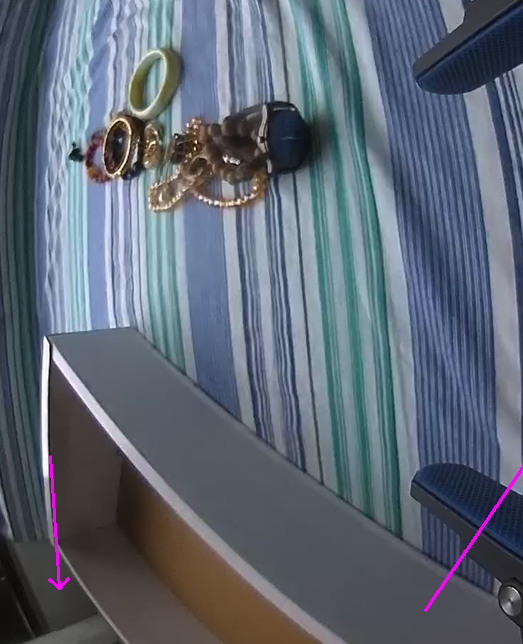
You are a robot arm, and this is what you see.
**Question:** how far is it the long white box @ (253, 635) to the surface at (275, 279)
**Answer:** 369 millimeters

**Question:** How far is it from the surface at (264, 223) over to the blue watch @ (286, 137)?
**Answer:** 69 millimeters

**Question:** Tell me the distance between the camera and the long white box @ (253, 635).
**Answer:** 382 millimeters

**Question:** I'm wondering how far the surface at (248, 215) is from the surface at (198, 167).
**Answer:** 74 millimeters

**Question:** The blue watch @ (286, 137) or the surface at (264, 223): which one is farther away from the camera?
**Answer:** the surface at (264, 223)

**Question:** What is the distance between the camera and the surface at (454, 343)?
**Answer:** 227 millimeters

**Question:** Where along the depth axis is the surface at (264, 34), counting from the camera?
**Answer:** 296 millimeters

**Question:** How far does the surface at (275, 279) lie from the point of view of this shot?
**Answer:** 316 millimeters

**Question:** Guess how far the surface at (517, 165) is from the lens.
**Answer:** 194 millimeters

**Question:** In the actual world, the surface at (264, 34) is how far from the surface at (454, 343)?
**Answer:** 270 millimeters

